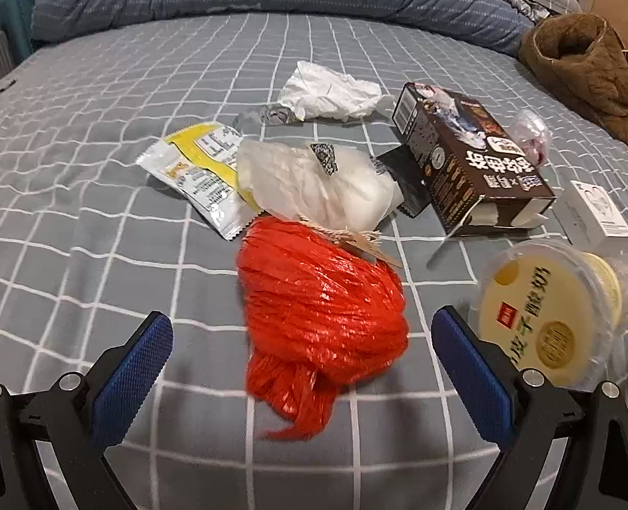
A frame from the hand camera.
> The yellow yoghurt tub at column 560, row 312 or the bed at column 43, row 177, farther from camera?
The bed
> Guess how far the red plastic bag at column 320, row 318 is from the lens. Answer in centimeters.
12.5 centimeters
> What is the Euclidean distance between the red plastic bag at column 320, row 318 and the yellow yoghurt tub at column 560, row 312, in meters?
0.108 meters
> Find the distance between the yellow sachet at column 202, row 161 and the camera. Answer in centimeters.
22.8 centimeters
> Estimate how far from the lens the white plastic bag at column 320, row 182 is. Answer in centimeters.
19.7 centimeters
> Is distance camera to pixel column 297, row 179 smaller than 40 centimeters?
Yes
